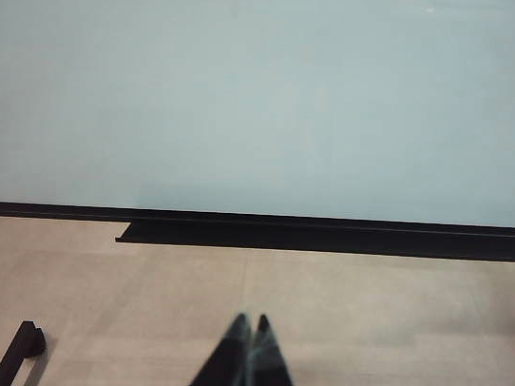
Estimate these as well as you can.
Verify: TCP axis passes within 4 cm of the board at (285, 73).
no
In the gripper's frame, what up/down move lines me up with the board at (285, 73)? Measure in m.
The gripper should go 0.073 m down.
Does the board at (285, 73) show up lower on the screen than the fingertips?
No.
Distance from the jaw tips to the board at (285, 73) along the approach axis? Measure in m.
Looks like 0.411 m.
